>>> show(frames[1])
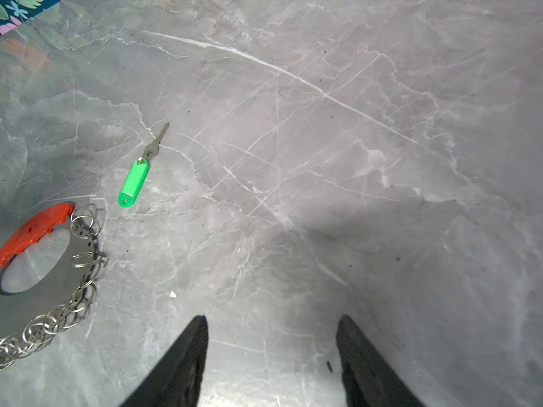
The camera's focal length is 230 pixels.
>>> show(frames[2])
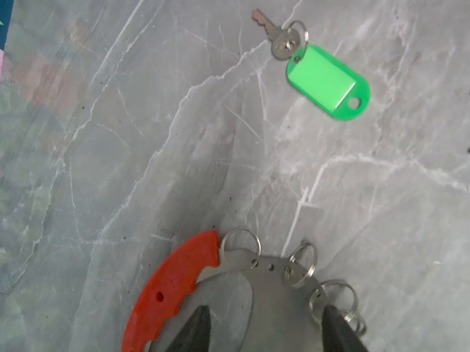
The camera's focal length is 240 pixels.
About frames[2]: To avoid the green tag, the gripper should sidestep left.
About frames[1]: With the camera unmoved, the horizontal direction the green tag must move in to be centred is right.
